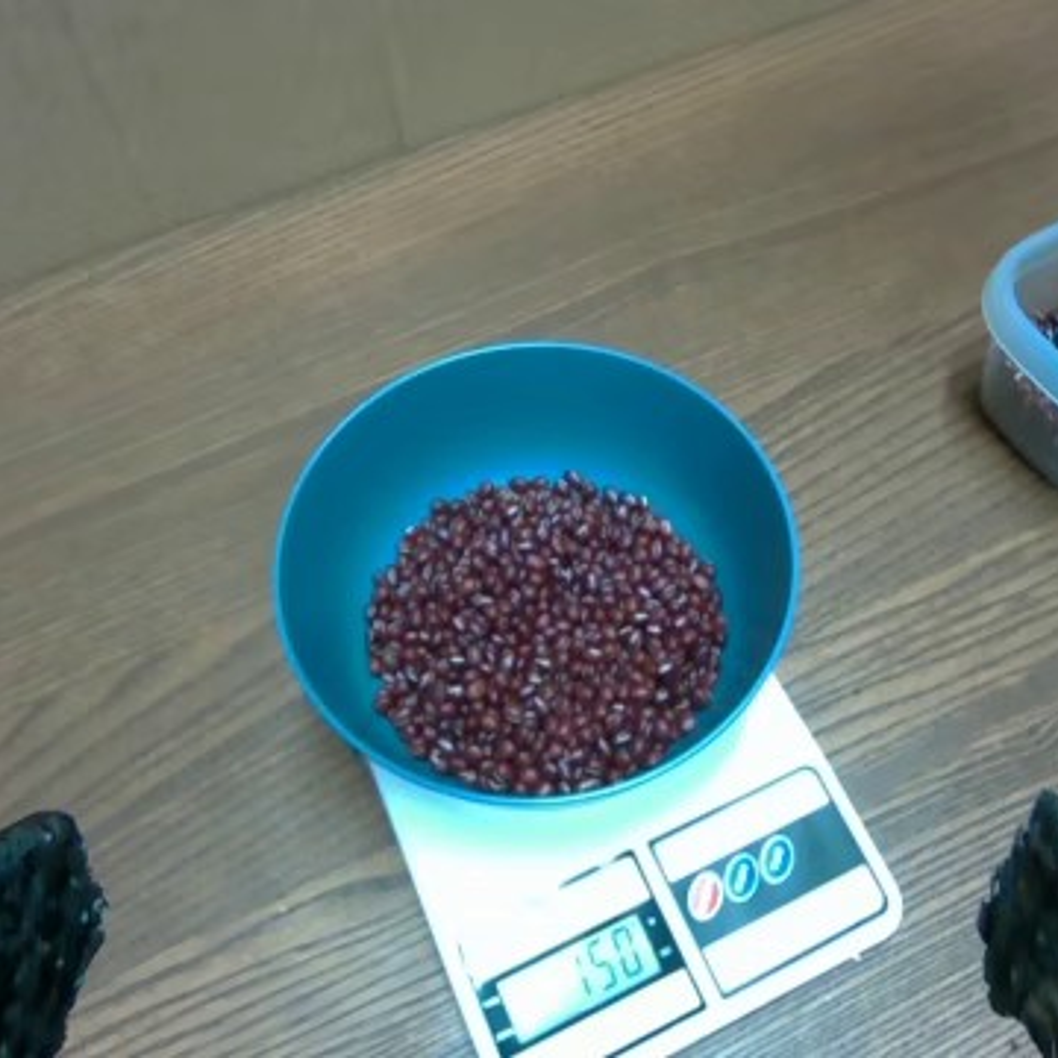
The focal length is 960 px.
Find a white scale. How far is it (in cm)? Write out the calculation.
Location: (639, 912)
Edges: (434, 930), (864, 834)
Span in pixels = √((864 − 434)² + (930 − 834)²) = 441 px
Physical span ≈ 15.5 cm
Depth = focal length × physical span ÷ span in pixels = 960 × 15.5 ÷ 441 = 33.7 cm
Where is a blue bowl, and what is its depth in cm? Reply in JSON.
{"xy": [521, 409], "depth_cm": 36.8}
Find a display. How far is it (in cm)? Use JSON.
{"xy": [601, 965], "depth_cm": 32.0}
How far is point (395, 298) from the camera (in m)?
0.508
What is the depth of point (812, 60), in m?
0.609
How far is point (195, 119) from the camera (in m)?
0.502
